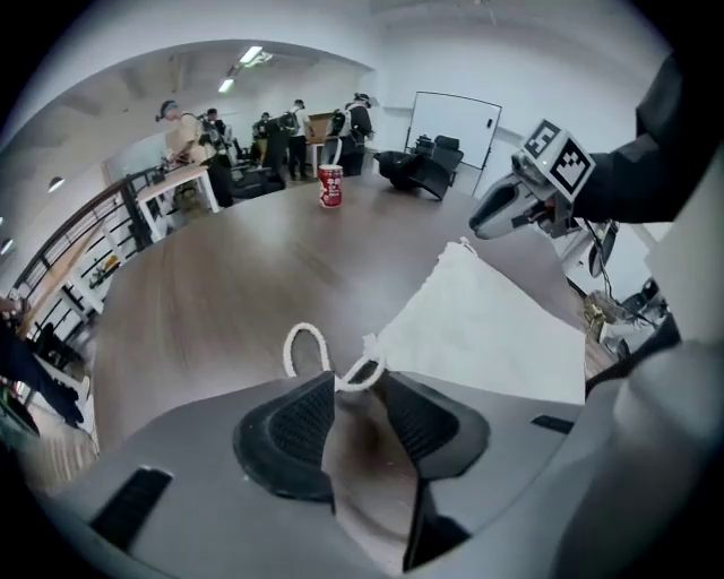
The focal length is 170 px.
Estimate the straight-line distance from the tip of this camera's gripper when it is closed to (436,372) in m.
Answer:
0.062

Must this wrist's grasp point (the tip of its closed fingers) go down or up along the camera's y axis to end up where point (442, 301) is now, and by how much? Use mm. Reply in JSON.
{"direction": "up", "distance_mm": 38}

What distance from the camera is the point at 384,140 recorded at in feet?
8.154

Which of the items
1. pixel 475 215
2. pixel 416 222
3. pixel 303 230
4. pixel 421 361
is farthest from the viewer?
pixel 416 222

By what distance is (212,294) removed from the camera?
17.7 centimetres

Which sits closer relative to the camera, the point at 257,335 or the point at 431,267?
the point at 257,335

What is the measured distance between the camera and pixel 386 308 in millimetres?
190

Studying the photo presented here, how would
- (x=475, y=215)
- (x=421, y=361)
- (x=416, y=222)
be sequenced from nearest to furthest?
(x=421, y=361)
(x=475, y=215)
(x=416, y=222)

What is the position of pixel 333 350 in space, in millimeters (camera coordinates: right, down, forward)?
(-28, 58, 152)

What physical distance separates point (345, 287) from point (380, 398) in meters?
0.127

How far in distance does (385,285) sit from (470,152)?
272.8 cm

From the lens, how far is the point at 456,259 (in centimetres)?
22.7

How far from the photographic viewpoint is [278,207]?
353 millimetres

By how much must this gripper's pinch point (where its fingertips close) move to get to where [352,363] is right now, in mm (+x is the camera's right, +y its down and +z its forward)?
(-18, 15, 35)

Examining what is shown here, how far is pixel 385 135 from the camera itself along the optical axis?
241.9cm

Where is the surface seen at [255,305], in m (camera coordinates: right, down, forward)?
(-0.123, 0.020, 0.175)

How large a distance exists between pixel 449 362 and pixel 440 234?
0.906 feet

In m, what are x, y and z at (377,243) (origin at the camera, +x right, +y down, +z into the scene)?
(0.023, -0.074, 0.279)

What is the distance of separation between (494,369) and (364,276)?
18.1cm

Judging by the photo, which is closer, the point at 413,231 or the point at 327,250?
the point at 327,250

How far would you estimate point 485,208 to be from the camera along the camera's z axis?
0.224m

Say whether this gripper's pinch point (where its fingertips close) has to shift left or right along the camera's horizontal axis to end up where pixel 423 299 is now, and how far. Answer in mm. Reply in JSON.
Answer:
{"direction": "right", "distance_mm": 60}

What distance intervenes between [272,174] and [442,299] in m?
2.036

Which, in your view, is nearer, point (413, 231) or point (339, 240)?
point (339, 240)

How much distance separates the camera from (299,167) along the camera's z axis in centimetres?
306.1

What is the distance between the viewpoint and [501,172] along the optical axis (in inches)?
67.41

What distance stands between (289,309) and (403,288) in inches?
5.46
